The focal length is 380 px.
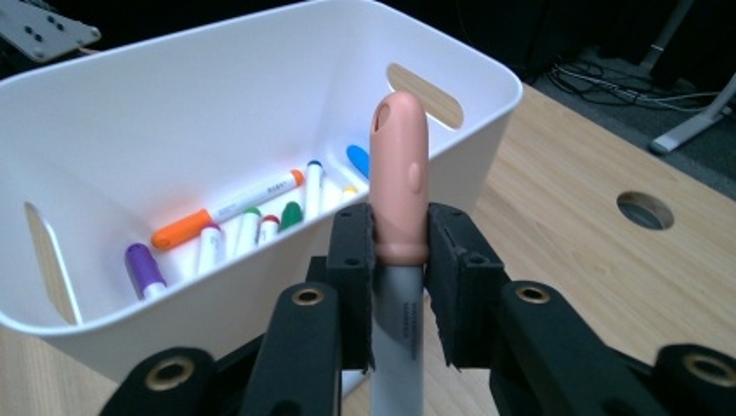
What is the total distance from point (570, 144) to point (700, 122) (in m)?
1.61

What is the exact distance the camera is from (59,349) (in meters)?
0.12

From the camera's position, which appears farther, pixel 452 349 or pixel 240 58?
pixel 240 58

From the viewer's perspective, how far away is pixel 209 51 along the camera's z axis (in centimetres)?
25.4

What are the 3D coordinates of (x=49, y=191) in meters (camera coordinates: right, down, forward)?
(-0.186, -0.010, 0.219)

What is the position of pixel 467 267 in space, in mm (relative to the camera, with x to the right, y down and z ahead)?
(19, 12, 73)

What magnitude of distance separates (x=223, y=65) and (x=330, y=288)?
24.7 centimetres

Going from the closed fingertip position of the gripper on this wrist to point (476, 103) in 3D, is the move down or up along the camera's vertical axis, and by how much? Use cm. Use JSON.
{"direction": "up", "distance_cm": 7.6}

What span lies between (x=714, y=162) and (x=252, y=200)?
70.73 inches

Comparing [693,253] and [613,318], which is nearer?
[613,318]

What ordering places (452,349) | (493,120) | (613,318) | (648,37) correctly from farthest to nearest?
1. (648,37)
2. (613,318)
3. (493,120)
4. (452,349)

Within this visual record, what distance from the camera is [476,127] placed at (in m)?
0.18

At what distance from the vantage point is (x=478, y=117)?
9.89 inches

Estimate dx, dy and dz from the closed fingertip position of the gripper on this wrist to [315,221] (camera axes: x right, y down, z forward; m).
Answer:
(-0.029, -0.002, 0.030)

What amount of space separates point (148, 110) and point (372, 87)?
0.562 ft

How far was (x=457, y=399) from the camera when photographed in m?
0.24

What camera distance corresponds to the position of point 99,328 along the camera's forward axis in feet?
0.37

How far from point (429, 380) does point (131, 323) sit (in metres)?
0.19

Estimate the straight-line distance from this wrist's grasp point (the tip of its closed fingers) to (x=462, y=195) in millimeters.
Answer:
132

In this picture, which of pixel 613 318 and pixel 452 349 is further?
pixel 613 318

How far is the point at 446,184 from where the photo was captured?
7.95 inches

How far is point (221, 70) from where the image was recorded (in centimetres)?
26.8

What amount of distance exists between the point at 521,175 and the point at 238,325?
315mm

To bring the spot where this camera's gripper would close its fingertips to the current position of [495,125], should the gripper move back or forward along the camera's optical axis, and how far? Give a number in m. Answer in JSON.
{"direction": "forward", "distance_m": 0.084}

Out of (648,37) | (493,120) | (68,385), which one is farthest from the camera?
(648,37)

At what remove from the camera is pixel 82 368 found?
0.24 m

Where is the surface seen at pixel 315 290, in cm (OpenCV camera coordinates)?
(-1.0, 1.5, 7.0)
